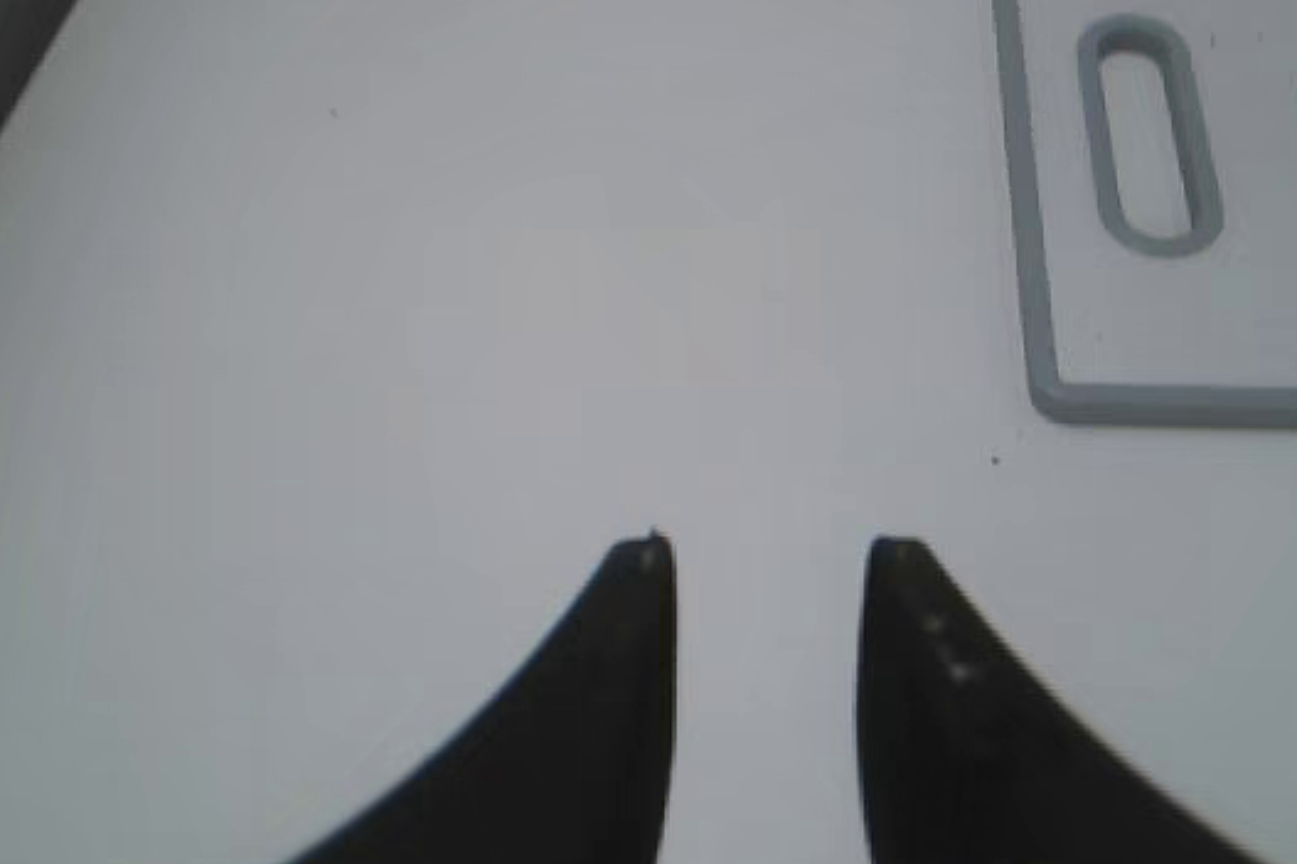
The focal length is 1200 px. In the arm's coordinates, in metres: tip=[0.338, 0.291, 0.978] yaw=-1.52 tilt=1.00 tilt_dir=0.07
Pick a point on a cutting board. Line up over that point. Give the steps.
Cutting board: at (1229, 402)
Where the gripper would land: below the image
Offset right in the image ≈ 0.137 m
Offset up in the image ≈ 0.154 m
Image right, in the arm's axes = (cos(yaw), sin(yaw)) = (cos(-1.52), sin(-1.52)) = (0.051, -0.999)
Image up, in the arm's axes = (-sin(yaw), cos(yaw)) = (0.999, 0.051)
Move = offset right × image right + offset up × image up = 0.137 × (0.051, -0.999) + 0.154 × (0.999, 0.051) = (0.161, -0.129) m
Target = tip + move = (0.338, 0.291) + (0.161, -0.129) = (0.499, 0.162) m
Length of the move = √(0.161² + (-0.129)²) = 0.206 m
Lined up already (within 0.02 m)? 0.206 ≥ 0.02, so no
